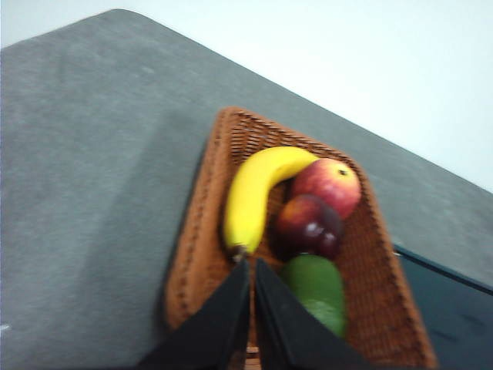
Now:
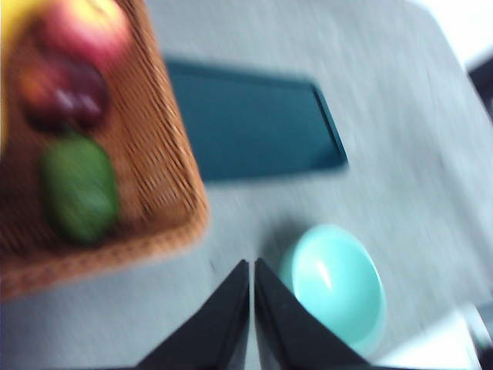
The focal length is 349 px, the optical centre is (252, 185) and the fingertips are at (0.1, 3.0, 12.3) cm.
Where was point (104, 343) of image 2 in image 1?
out of view
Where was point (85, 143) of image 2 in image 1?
[324, 261]
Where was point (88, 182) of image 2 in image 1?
[326, 290]
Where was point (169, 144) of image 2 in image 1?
[394, 298]
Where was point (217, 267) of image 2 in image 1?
out of view
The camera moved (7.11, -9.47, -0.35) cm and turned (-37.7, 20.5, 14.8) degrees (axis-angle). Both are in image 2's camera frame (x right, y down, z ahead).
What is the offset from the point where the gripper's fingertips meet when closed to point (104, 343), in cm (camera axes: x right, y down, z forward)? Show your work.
In image 1: out of view, so can't triangulate
Estimated depth ~ 27.0 cm
Right of the camera = (x - centre x) * depth / focal length = (104 - 252) * 27.0 / 349 = -11.4 cm
Down from the camera = (y - centre y) * depth / focal length = (343 - 185) * 27.0 / 349 = 12.2 cm
From the fingertips = (right, down, depth) - fingertips = (-11.4, 12.2, 27.0) - (0.1, 3.0, 12.3) = (-11.5, 9.2, 14.7) cm
Would closing now pinch that exact spot? no
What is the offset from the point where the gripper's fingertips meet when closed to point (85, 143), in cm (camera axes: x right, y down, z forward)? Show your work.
In image 1: (324, 261)
Lens distortion: small
Corrected for the turn = (324, 261) rotated by (37.7, -20.5, -14.8) degrees = (181, 14)
Parallax in y = 14 - 143 = -129 px
Pixels from centre = 14 - 185 = -171 px
Depth = (focal length * move down - pixels from centre * move ahead) / parallax = (349 * (-9.47) - (-171) * (-0.35)) / (-129) = (-3305.03 - 59.85) / (-129) = -3364.88 / (-129) = 26.1 cm
Right of the camera = (x - centre x) * depth / focal length = (85 - 252) * 26.1 / 349 = -12.5 cm
Down from the camera = (y - centre y) * depth / focal length = (143 - 185) * 26.1 / 349 = -3.1 cm
From the fingertips = (right, down, depth) - fingertips = (-12.5, -3.1, 26.1) - (0.1, 3.0, 12.3) = (-12.6, -6.1, 13.8) cm
Would closing now pinch that exact spot? no
